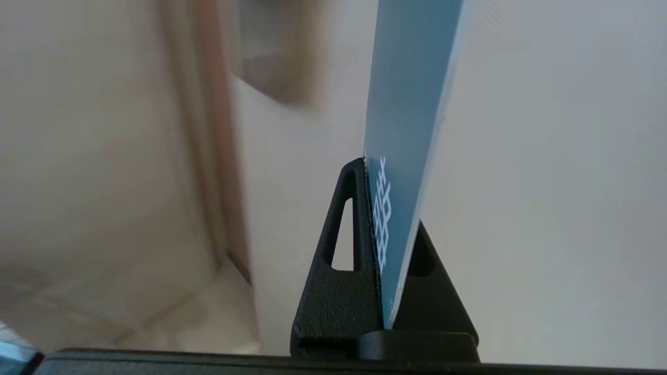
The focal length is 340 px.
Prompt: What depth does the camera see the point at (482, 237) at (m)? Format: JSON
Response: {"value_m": 0.234}

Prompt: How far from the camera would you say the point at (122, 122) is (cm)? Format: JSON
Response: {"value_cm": 61.3}

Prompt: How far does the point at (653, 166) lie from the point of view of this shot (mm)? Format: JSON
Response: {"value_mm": 149}

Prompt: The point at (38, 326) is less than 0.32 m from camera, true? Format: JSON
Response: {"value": false}

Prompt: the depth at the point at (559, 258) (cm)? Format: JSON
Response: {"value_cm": 20.2}

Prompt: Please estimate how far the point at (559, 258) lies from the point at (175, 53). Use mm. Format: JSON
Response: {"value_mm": 673}

